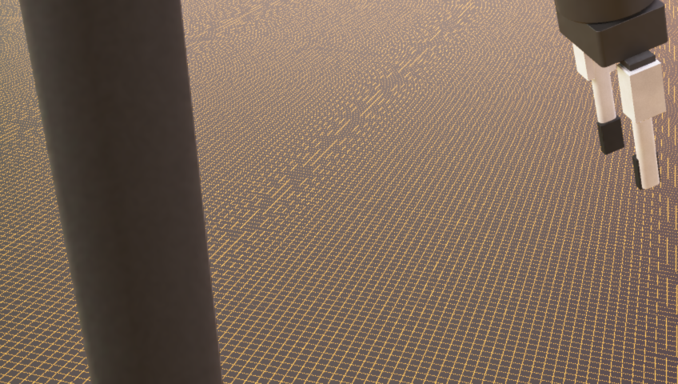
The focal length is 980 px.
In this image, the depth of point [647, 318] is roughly 1185 mm.
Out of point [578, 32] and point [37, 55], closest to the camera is point [37, 55].
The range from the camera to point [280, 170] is 1577 mm.
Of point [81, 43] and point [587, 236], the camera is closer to point [81, 43].
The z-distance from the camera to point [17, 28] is 2359 mm.
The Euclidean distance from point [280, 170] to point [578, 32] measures 894 mm.
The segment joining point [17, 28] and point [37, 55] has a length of 2122 mm.
